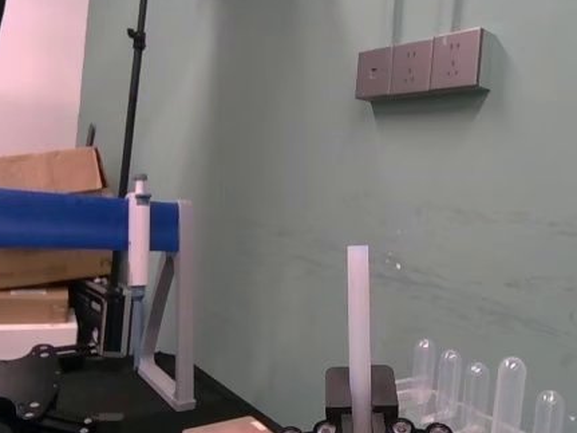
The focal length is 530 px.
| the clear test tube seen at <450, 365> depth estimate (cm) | 32.7 |
